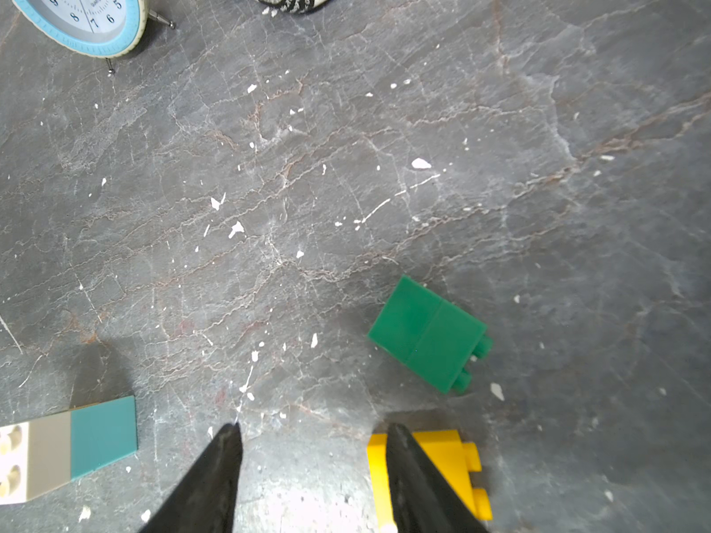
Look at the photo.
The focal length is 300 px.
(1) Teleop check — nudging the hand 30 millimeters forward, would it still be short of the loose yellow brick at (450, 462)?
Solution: no
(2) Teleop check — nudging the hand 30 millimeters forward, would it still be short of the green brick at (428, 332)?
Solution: yes
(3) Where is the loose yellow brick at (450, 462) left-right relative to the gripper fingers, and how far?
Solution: right: 5.2 centimeters
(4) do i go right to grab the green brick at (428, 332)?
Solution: yes
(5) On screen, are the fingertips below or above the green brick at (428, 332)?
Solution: below
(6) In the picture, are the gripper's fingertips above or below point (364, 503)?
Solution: above
